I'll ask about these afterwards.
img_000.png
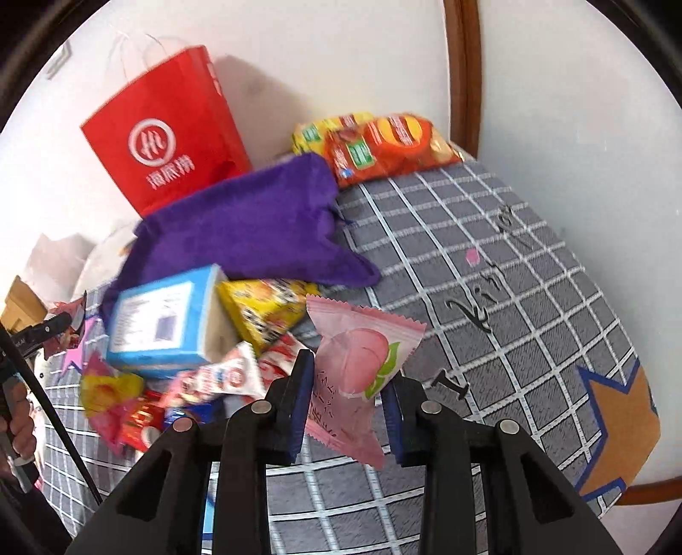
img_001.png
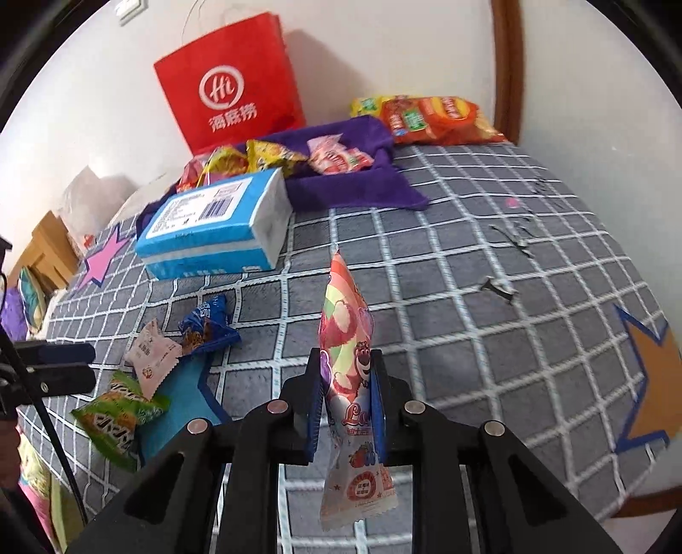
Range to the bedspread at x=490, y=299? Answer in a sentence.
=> The camera depth at the bedspread at x=490, y=299 is 17.1 cm.
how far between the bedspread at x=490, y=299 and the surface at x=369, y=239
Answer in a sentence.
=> A string stretched from the bedspread at x=490, y=299 to the surface at x=369, y=239 would measure 11.5 cm.
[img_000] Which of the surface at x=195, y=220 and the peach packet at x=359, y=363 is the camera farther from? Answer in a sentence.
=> Of the surface at x=195, y=220 and the peach packet at x=359, y=363, the one farther from the camera is the surface at x=195, y=220.
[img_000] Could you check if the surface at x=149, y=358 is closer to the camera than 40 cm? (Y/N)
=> Y.
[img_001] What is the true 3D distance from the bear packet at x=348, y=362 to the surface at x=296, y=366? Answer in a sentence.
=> The 3D distance between the bear packet at x=348, y=362 and the surface at x=296, y=366 comes to 7.3 cm.
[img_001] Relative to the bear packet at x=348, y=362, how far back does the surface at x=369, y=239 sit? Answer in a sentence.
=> The surface at x=369, y=239 is more remote from the camera than the bear packet at x=348, y=362 by 13.0 cm.
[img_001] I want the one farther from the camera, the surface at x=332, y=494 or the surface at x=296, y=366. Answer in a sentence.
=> Of the surface at x=332, y=494 and the surface at x=296, y=366, the one sitting further away is the surface at x=296, y=366.
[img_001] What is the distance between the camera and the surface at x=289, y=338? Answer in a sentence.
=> The surface at x=289, y=338 has a depth from the camera of 17.9 cm.
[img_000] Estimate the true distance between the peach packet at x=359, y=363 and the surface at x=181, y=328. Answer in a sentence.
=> The segment joining the peach packet at x=359, y=363 and the surface at x=181, y=328 has a length of 16.5 cm.
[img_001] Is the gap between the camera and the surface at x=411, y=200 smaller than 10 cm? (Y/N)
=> N.
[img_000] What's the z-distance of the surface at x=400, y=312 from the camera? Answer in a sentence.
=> Along the camera's viewing axis, the surface at x=400, y=312 is 22.6 cm out.
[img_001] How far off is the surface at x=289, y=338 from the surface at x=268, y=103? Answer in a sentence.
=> The distance separating the surface at x=268, y=103 and the surface at x=289, y=338 is roughly 41.0 cm.
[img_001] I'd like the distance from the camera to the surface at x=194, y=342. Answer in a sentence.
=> In camera coordinates, the surface at x=194, y=342 has a depth of 17.3 cm.
